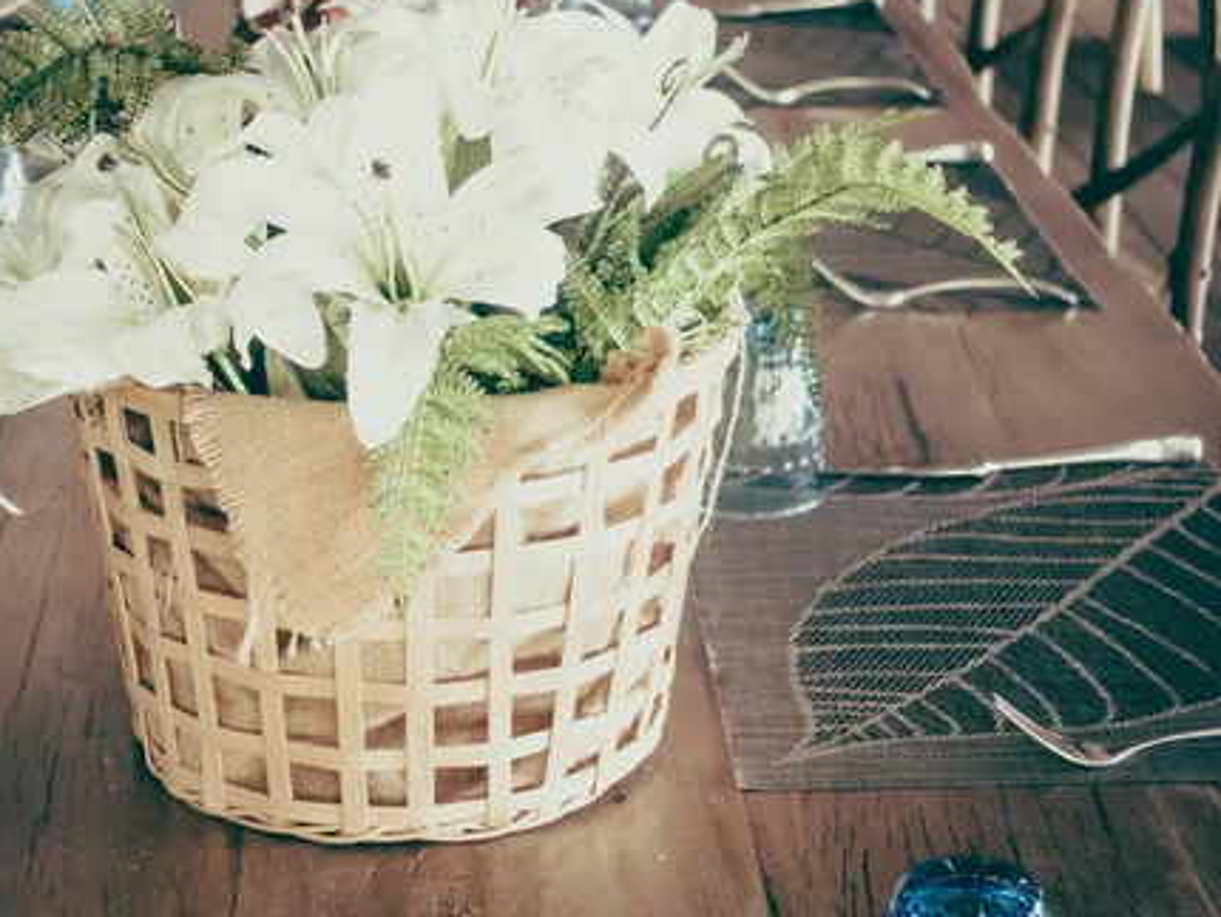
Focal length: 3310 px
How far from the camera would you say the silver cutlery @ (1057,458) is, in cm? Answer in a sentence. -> Relative to the camera, the silver cutlery @ (1057,458) sits at a depth of 155.0 centimeters.
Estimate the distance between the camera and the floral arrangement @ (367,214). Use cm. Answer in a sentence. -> From the viewpoint of this photo, the floral arrangement @ (367,214) is 113.3 centimeters away.
